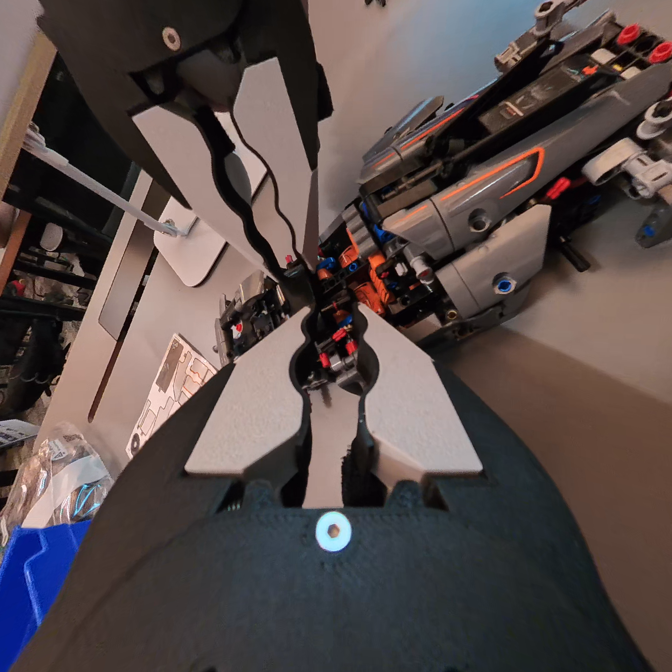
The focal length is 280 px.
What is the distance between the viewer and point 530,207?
115mm

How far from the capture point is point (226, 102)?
125 mm

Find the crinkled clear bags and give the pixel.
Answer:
(62, 480)

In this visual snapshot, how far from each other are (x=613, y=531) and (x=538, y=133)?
0.161 metres

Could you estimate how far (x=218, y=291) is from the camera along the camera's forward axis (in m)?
0.291

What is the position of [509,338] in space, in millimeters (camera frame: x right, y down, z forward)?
(90, 2, 147)

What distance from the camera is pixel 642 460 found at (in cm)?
11.4

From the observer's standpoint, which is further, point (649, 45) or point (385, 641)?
point (649, 45)

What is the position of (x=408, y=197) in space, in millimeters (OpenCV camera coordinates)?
(32, -61, 124)

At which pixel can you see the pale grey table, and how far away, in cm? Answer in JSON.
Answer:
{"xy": [581, 327], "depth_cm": 13.2}

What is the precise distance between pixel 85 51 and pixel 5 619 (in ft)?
1.086

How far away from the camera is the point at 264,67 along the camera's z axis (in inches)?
4.24

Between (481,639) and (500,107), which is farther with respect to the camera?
(500,107)

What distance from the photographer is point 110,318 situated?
42.5 cm

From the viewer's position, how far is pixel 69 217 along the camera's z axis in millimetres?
869

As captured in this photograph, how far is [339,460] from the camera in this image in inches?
7.24

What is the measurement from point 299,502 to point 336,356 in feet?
0.353

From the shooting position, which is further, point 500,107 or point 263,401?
point 500,107

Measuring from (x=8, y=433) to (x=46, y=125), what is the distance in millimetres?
2113
